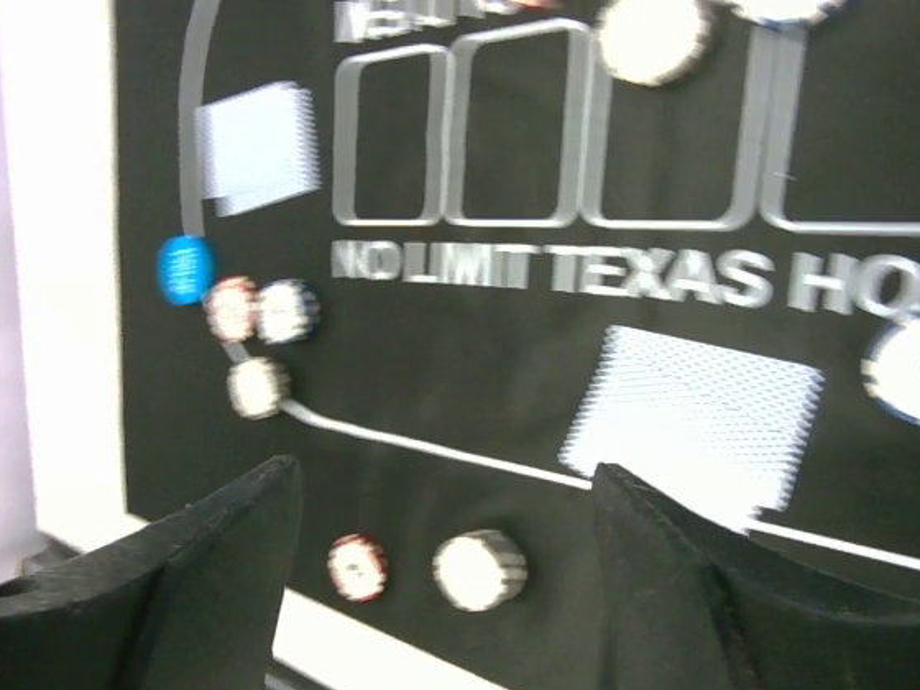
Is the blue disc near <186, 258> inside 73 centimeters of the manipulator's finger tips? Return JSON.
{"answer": true}

